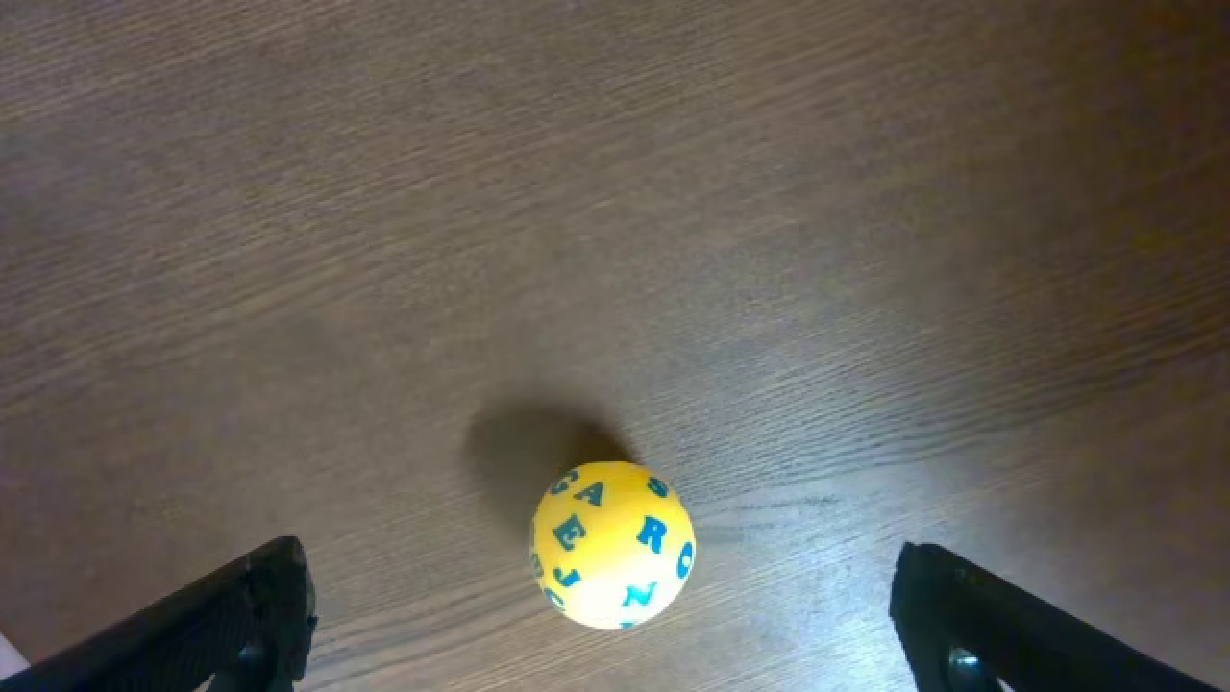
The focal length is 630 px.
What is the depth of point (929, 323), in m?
0.291
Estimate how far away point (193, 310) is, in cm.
25.7
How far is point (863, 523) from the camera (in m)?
0.303
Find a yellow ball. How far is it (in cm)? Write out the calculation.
Position in the image: (612, 539)
Edge pixels: (613, 462), (613, 627)
Apparent span = 627 − 462 = 165 px
Real span ≈ 6.0 cm
Depth = focal length × real span / apparent span = 630 × 6.0 / 165 = 22.9 cm
